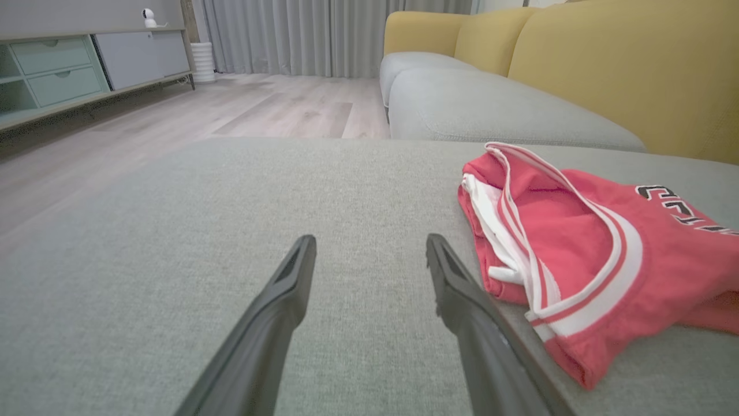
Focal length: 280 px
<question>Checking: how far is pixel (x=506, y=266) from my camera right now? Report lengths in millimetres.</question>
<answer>Roughly 180 millimetres from the viewpoint.</answer>
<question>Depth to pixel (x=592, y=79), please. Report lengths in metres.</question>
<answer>0.875 metres.</answer>
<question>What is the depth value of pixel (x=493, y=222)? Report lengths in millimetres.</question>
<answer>Approximately 202 millimetres.</answer>
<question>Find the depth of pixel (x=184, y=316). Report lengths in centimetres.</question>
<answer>That's 17.0 centimetres.</answer>
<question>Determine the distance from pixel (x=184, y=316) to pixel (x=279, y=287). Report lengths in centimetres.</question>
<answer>Roughly 13.4 centimetres in a straight line.</answer>
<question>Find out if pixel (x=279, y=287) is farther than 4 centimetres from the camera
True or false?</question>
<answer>True</answer>
